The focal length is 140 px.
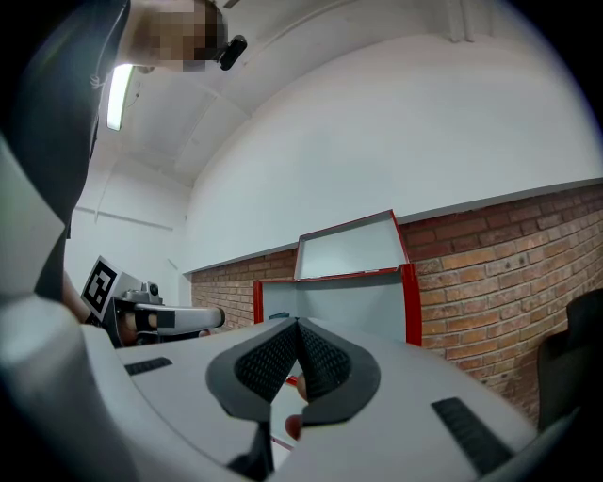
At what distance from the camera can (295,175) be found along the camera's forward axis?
703 millimetres

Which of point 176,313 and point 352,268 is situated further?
point 352,268

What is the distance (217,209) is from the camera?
1215 mm

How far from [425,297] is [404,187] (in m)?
0.410

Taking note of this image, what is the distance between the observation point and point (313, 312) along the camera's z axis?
0.408m

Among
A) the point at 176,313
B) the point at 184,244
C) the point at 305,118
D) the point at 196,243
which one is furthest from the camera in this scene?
the point at 184,244

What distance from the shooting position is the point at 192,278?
5.758ft

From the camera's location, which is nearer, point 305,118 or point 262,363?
point 262,363

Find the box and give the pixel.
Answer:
(349, 306)

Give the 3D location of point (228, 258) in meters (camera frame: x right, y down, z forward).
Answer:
(-0.521, 0.118, 0.952)

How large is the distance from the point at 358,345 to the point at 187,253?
2.190 meters

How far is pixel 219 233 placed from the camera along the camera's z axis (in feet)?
3.613

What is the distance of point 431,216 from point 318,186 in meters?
0.462

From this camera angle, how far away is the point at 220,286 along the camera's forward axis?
121.8cm

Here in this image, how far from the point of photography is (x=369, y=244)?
408mm

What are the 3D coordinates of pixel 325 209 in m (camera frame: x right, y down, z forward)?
(0.100, -0.134, 0.575)

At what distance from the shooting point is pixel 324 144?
0.628 metres

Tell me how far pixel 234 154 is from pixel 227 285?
1285 mm
